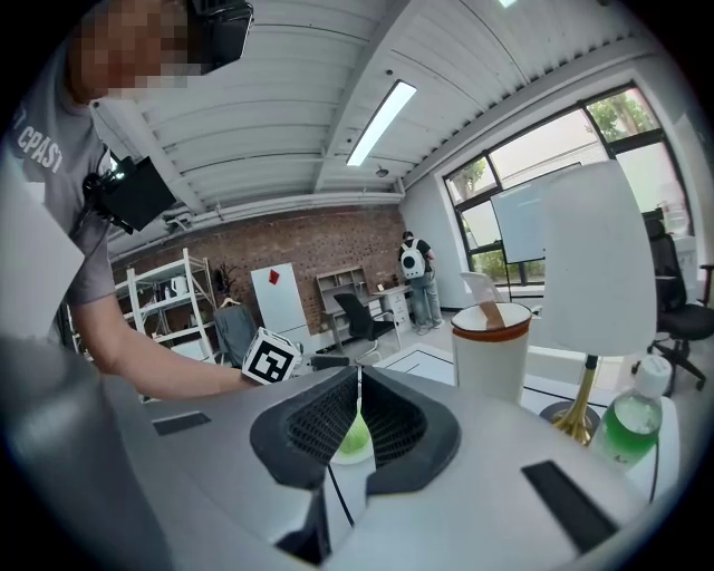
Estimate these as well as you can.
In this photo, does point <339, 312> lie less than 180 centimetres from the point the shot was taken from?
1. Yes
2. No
2
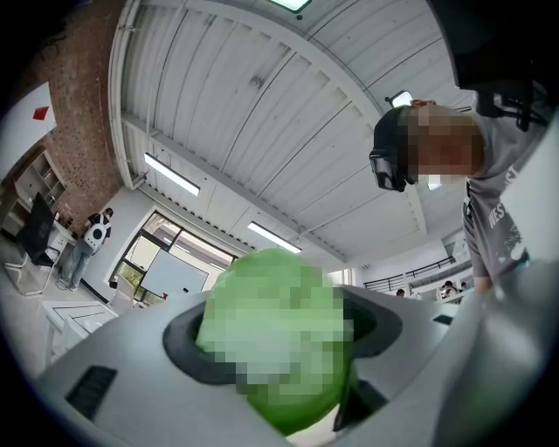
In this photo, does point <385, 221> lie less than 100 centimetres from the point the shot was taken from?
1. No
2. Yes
1
